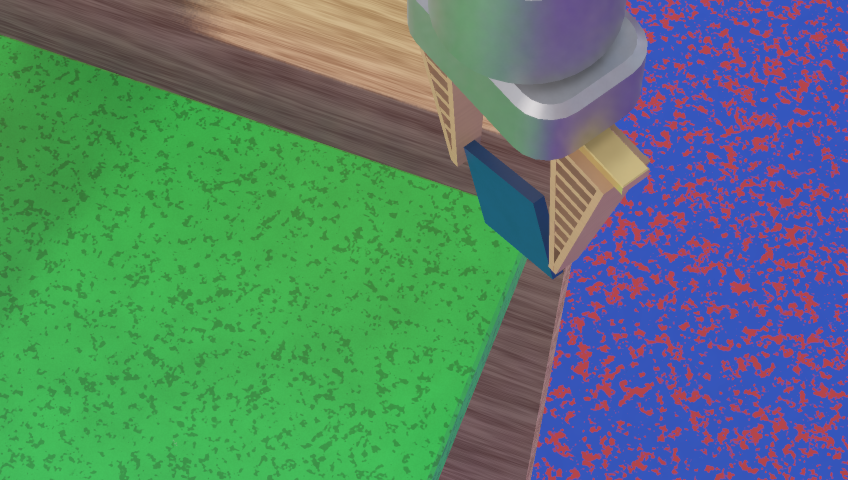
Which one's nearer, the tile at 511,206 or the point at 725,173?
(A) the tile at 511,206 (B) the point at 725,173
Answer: (A) the tile at 511,206
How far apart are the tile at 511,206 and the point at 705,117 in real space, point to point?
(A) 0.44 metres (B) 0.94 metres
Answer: (B) 0.94 metres
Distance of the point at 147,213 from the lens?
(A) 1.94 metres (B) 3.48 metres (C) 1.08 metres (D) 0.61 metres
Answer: (C) 1.08 metres
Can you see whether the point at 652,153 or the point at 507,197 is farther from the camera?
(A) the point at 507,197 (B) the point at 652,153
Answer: (B) the point at 652,153
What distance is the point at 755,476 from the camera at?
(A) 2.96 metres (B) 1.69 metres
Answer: (B) 1.69 metres
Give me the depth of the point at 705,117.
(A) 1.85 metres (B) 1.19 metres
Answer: (A) 1.85 metres
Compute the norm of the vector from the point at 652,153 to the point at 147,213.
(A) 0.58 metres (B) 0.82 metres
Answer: (B) 0.82 metres
